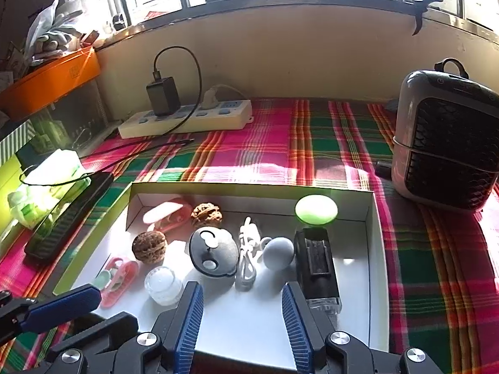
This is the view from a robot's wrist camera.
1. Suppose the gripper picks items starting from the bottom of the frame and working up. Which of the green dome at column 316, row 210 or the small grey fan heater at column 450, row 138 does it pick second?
The small grey fan heater.
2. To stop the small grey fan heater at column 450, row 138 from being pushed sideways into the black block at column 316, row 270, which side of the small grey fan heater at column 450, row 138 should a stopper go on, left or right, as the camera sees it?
Left.
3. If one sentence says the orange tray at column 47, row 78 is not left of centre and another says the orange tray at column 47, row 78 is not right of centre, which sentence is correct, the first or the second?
The second.
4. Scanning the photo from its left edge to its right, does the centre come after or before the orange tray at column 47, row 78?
After.
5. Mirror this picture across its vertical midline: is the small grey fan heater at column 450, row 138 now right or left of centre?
Left.
